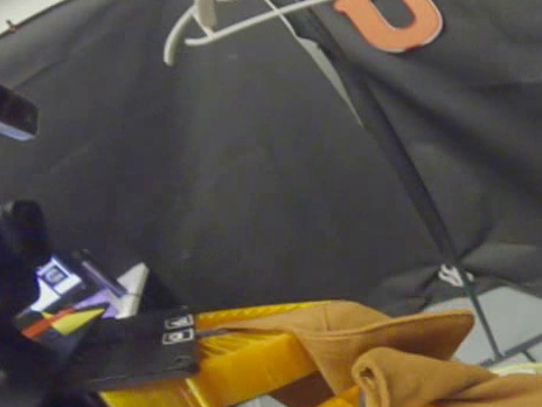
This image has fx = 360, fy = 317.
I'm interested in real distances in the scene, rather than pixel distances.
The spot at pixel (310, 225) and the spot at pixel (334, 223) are 3.0 in apart.
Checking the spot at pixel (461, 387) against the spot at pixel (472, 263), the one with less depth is the spot at pixel (461, 387).
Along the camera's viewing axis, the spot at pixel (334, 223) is 39.0 in out.
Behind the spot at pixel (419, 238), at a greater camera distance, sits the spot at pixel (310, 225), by 6.6 in.
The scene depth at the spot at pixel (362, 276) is 39.7 in.
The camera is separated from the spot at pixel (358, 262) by 39.3 in.
